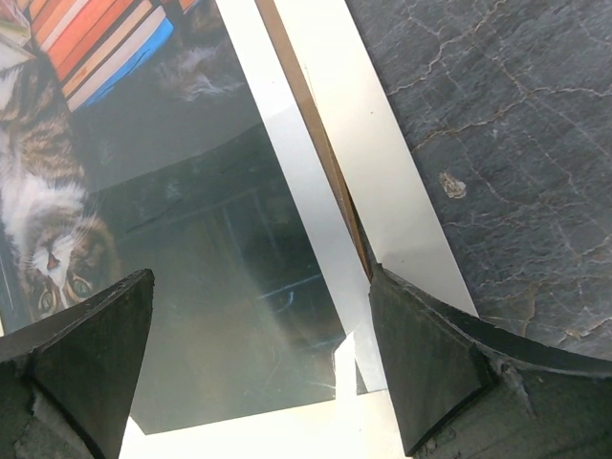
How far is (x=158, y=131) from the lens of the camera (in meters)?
0.197

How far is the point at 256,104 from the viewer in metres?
0.174

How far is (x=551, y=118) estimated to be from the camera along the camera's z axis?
0.439 feet

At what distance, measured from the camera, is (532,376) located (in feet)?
0.203

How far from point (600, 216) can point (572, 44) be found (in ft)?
0.170

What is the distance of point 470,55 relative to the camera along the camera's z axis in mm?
142

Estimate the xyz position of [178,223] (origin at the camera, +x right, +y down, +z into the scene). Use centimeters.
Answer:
(-6.1, -0.3, 19.3)

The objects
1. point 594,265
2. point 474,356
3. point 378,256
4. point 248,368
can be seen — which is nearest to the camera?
point 474,356

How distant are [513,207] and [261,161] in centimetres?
9.4

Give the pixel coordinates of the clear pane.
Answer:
[263, 277]

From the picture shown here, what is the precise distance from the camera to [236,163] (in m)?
0.179

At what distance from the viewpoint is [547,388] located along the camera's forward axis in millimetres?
59

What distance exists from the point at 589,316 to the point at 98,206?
0.218m

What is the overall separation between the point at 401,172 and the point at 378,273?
37 mm

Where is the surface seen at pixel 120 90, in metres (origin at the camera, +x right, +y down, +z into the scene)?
(-0.097, -0.073, 0.207)

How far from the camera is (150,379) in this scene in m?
0.203

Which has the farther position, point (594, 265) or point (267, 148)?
point (267, 148)

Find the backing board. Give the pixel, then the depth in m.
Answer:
[319,143], 0.163 m

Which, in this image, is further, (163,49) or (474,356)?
(163,49)
